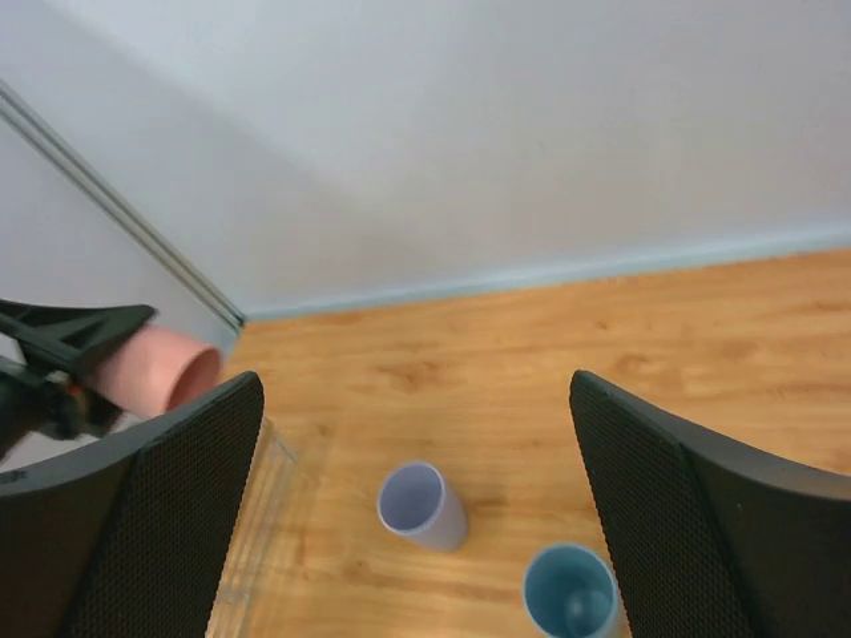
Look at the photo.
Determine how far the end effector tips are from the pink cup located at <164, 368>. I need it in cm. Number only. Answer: 30
